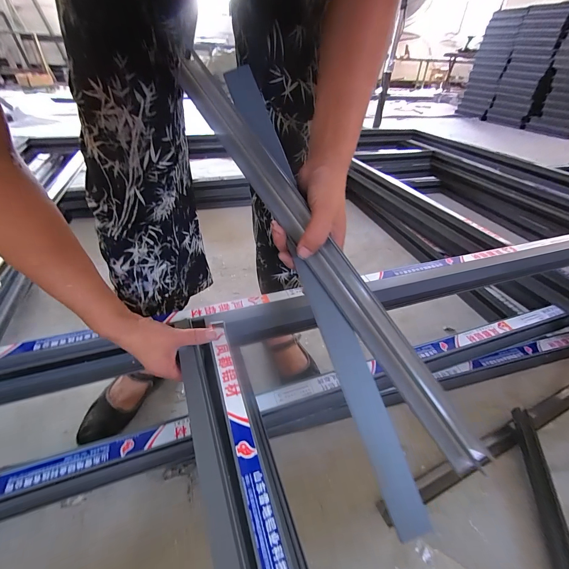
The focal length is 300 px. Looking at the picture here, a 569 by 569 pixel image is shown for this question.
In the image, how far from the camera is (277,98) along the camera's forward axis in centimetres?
43.7

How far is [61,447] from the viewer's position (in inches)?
22.86

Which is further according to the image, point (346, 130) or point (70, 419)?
point (70, 419)

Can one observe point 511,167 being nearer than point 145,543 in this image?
No

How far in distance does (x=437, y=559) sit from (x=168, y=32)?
0.832 m

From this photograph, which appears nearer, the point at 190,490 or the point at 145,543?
the point at 145,543

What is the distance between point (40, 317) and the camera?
0.827 metres

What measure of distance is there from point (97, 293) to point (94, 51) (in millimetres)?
285

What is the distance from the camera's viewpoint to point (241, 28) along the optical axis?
1.409 ft

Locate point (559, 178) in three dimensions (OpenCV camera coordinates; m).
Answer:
(1.300, -0.498, 1.394)

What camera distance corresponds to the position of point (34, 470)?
40.9 centimetres

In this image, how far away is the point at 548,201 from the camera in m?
1.345

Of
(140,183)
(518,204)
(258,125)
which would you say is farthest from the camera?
(518,204)

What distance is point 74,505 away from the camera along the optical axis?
19.42 inches

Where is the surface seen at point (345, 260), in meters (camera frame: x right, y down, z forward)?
(0.066, -0.026, 0.318)

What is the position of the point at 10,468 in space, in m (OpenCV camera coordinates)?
(-0.386, 0.260, 0.417)

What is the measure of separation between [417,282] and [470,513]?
739 millimetres

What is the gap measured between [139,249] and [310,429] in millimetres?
464

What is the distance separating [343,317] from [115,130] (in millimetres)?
366

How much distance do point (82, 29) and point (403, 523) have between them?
63.7 cm

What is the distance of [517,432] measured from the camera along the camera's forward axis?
22.75 inches

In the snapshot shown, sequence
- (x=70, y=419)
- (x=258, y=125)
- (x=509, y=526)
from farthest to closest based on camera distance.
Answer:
(x=70, y=419), (x=509, y=526), (x=258, y=125)

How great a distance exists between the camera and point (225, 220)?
1200 millimetres
